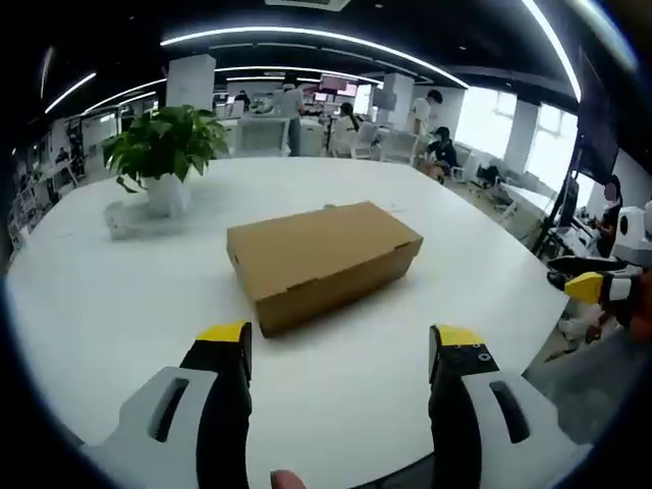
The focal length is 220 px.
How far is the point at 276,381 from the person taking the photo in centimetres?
21.5

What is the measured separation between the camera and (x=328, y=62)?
15.584ft

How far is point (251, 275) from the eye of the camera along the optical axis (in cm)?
24.2

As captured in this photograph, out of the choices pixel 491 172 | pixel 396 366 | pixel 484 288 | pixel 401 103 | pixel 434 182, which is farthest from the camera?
pixel 401 103

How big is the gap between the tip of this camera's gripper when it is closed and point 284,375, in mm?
170

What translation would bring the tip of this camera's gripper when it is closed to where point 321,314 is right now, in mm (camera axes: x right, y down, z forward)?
(-19, 66, 186)

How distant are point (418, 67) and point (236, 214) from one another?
6.461 m

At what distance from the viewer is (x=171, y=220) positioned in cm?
45.6

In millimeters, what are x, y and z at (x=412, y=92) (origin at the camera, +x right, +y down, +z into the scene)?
(2385, -4498, 5339)

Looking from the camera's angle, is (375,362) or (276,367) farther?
(375,362)

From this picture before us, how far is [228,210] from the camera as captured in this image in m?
0.533

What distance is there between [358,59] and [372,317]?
21.261 feet

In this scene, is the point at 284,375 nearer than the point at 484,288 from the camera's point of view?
Yes

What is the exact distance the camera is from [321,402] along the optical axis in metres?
0.200

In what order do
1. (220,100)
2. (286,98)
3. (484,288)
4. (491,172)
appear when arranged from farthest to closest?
(220,100) → (491,172) → (286,98) → (484,288)

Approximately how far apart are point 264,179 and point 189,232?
38.1 centimetres

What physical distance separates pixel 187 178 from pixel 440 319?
27.83 inches

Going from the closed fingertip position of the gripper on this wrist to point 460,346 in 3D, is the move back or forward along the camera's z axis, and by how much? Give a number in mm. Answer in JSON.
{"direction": "back", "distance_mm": 46}

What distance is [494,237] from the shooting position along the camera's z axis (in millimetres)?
618

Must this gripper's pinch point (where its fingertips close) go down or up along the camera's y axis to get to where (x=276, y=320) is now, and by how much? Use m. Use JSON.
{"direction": "down", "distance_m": 0.056}

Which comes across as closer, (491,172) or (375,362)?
(375,362)

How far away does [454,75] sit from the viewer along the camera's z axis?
154.79 inches

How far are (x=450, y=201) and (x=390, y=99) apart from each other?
346.4 centimetres

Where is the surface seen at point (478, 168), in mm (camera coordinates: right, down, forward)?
(3195, -1521, 3903)

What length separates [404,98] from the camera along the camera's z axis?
17.533ft

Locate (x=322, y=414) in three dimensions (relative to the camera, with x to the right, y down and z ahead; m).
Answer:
(-0.015, 0.206, 0.188)

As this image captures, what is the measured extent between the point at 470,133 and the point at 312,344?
6212 mm
